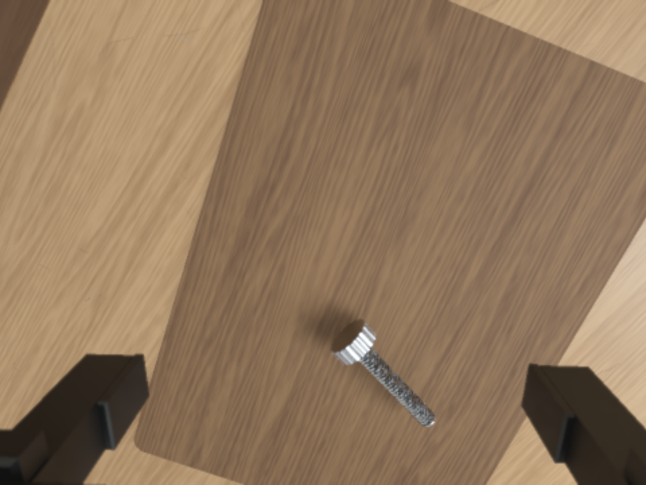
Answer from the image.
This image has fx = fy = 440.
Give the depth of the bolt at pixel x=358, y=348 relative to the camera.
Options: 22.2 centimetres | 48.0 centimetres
22.2 centimetres
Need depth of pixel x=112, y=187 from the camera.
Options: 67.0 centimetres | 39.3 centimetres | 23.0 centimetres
23.0 centimetres
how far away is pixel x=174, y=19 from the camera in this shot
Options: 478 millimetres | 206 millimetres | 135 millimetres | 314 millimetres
206 millimetres
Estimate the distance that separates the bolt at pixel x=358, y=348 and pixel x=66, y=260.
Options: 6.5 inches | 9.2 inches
6.5 inches
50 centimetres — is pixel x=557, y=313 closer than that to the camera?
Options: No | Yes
Yes
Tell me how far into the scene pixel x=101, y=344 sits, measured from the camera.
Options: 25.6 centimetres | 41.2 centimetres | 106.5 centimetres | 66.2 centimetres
25.6 centimetres
